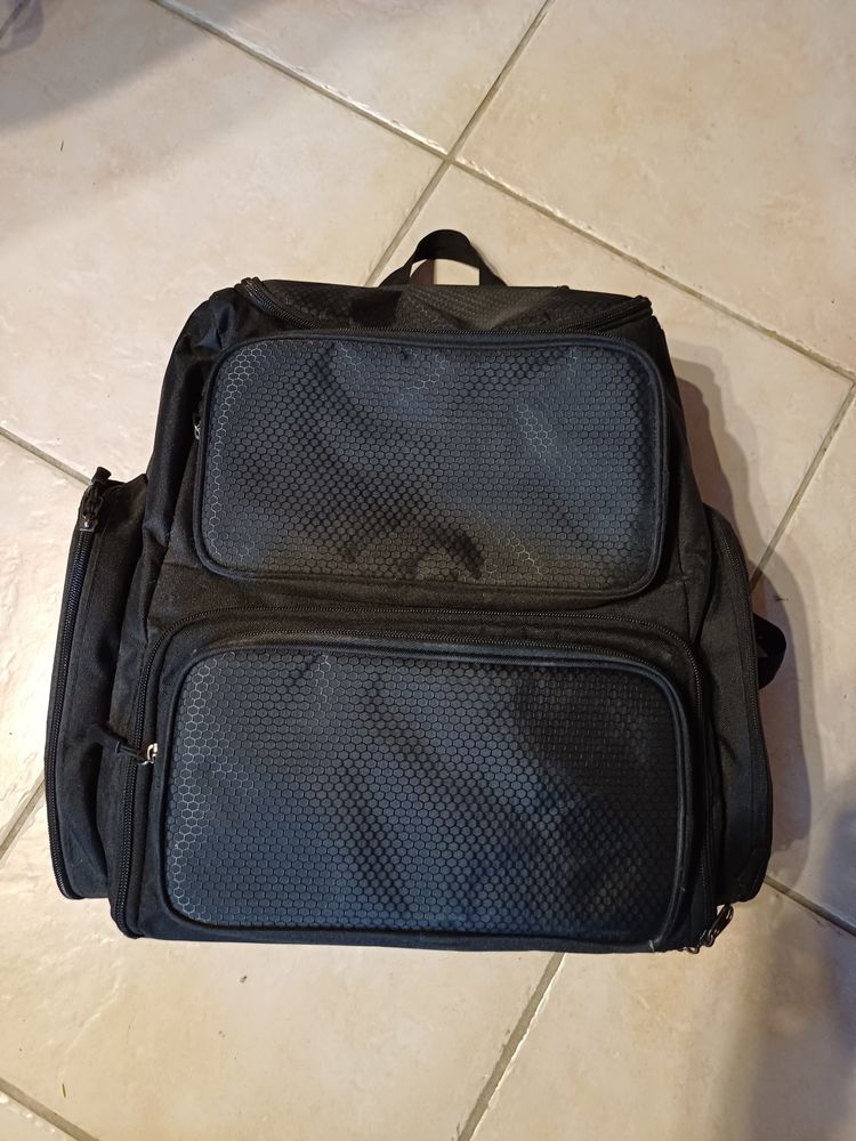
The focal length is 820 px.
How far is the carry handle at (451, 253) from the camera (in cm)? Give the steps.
Edges: (380, 282), (505, 282)
Actual span: about 8.4 cm
Span in pixels = 505 - 380 = 125 px
Distance = focal length * actual span / span in pixels = 820 * 8.4 / 125 = 55.1 cm
